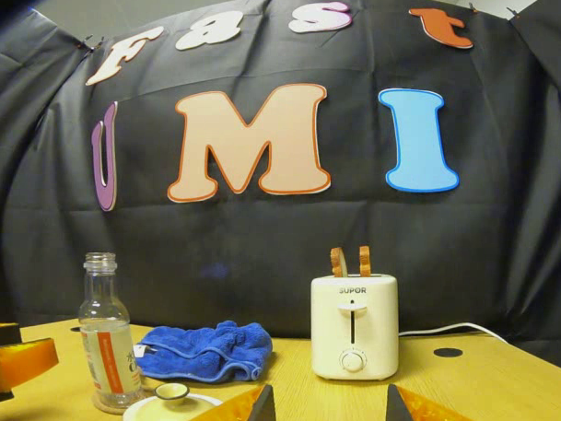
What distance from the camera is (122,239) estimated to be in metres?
0.738

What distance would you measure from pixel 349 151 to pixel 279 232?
27.0 centimetres

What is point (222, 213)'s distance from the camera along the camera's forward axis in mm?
708

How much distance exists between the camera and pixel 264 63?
2.572ft

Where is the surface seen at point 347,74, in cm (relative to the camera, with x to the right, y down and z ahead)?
(16.0, -43.4, 72.8)

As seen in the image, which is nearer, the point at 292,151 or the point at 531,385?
the point at 531,385

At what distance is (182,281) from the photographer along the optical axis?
2.317ft

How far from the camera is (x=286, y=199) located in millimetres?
687

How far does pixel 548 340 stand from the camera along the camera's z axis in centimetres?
42.6

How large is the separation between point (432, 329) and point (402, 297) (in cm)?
12.1

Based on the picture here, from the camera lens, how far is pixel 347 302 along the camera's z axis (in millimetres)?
384

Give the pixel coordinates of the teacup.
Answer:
[163,413]

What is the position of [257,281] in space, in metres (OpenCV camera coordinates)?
(-0.057, 0.185, 0.674)

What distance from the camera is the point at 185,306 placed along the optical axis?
0.701 m

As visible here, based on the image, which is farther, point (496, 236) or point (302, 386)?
point (496, 236)

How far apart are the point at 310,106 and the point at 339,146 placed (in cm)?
14.6

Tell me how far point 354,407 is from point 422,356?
0.235m

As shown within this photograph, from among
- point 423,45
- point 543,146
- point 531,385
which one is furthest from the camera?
point 423,45
